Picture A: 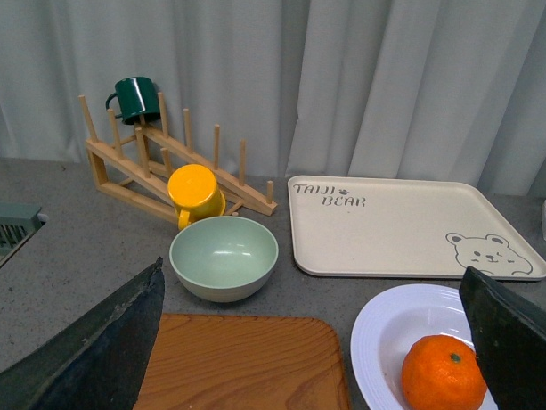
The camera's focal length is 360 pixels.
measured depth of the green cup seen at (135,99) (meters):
0.633
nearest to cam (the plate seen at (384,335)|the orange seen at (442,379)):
orange
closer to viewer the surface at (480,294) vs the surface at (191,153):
surface at (480,294)
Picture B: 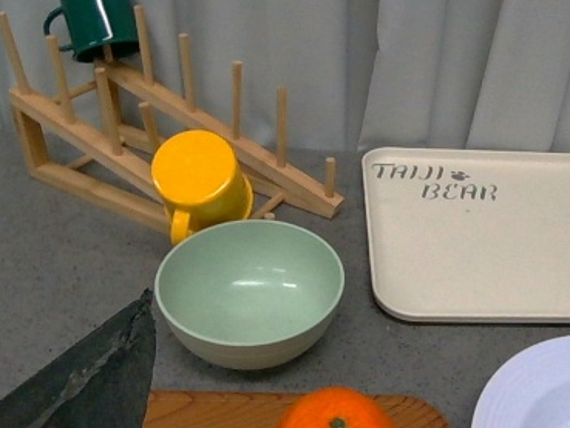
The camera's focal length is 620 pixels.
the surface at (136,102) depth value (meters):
0.711
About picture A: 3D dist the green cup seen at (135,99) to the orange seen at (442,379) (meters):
0.613
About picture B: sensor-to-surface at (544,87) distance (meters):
0.645
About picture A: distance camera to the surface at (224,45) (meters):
0.606
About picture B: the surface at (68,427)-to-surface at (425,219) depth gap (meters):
0.532
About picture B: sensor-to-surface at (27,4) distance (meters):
0.687
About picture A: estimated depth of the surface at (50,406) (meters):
0.057
